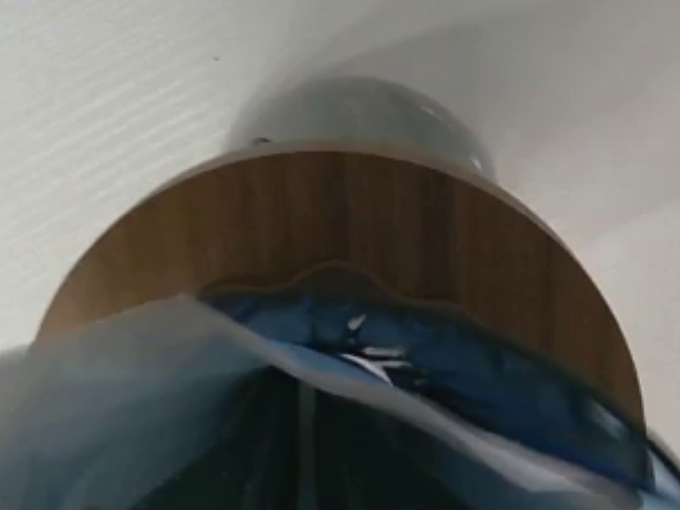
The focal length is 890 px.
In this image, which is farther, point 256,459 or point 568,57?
point 568,57

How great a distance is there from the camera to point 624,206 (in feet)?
0.89

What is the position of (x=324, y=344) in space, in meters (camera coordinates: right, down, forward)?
(-0.002, 0.012, 0.123)

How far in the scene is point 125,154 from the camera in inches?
10.68

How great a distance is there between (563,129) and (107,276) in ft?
0.55

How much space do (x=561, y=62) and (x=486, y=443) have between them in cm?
16.8

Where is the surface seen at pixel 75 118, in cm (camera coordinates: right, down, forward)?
(-8.1, -4.2, 26.9)

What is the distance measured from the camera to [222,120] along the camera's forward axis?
0.876ft

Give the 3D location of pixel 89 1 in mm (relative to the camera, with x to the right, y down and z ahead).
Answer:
(-73, -74, 258)

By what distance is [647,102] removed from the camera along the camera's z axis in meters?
0.26

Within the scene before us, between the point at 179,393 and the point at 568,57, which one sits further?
the point at 568,57

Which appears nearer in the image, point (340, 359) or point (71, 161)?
point (340, 359)

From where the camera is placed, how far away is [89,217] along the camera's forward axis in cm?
27.8

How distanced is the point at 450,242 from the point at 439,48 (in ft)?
0.47

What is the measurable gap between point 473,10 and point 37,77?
13.1 centimetres

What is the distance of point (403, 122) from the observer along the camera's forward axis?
26.0 centimetres

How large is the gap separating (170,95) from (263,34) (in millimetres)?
33

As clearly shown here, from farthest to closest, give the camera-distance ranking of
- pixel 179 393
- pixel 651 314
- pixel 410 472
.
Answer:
pixel 651 314
pixel 179 393
pixel 410 472

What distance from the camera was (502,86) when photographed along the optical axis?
26.1 cm

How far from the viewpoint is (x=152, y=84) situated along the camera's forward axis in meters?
0.27

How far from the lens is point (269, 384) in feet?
0.40

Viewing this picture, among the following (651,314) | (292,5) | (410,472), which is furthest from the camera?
(651,314)

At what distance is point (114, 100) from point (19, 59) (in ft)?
0.10
